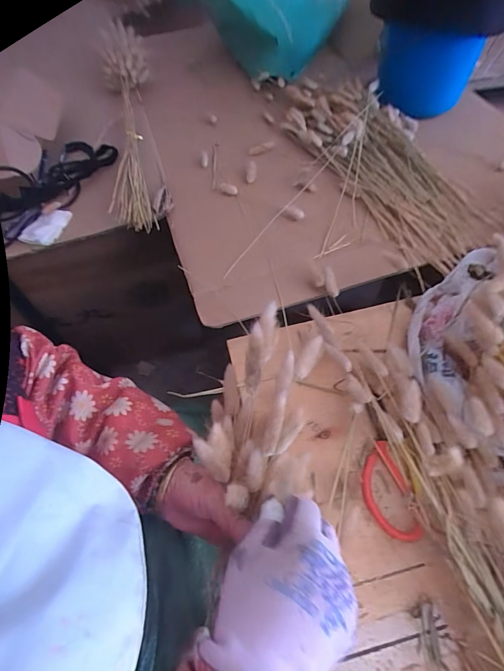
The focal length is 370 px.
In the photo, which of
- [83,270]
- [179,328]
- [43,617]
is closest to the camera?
[43,617]

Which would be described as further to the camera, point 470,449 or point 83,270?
point 83,270

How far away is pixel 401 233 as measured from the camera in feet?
1.823

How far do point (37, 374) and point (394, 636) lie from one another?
0.408 metres

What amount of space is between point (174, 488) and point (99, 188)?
21.00 inches

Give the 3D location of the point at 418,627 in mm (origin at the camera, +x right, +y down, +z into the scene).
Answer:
(152, 267, 339)

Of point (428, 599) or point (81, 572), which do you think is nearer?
point (81, 572)

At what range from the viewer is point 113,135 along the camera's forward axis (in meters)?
0.720

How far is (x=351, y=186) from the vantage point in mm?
606

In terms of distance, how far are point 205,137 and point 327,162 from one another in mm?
300

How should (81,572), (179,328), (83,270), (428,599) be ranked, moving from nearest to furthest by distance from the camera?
(81,572), (428,599), (83,270), (179,328)

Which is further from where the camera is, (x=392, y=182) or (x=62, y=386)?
(x=392, y=182)

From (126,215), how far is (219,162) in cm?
21.9

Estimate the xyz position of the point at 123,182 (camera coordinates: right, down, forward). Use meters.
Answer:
(-0.202, -0.241, 0.583)

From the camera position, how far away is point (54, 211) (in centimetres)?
59.2

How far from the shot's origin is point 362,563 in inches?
14.48

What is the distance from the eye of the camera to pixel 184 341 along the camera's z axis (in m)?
1.081

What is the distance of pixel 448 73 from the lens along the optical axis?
2.145 ft

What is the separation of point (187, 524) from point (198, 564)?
0.232 feet

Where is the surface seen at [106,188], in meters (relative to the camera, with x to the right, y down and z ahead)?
(-0.250, -0.251, 0.636)

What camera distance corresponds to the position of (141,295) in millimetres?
860

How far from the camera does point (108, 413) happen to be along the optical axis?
0.352 m

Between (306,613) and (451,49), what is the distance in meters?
0.806
